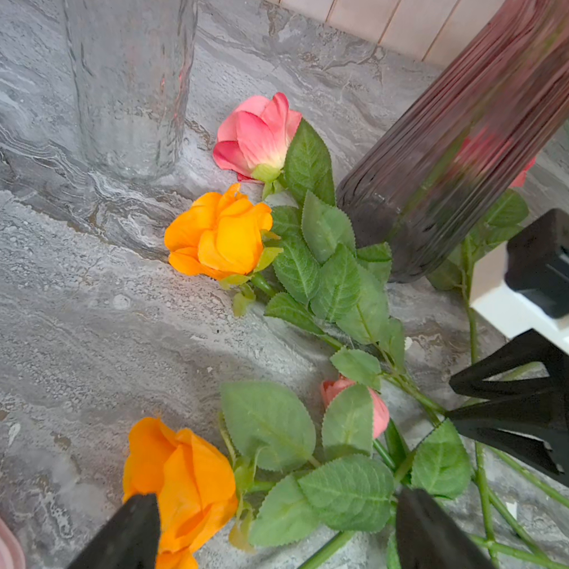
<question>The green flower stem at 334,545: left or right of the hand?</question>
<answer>I'm going with right.</answer>
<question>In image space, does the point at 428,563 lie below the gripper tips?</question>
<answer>Yes.</answer>
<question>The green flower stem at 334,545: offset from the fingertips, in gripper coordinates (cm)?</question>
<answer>You'd move 3.2cm right, 12.9cm down and 6.7cm forward.</answer>
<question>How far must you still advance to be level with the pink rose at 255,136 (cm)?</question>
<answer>Approximately 23.8cm.</answer>
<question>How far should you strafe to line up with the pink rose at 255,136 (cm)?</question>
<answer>Should be 1.7cm left.</answer>
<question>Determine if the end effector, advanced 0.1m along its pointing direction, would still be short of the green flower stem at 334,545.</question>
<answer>No.</answer>
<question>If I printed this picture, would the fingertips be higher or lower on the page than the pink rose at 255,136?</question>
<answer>In the picture, the fingertips appear lower than the pink rose at 255,136.</answer>
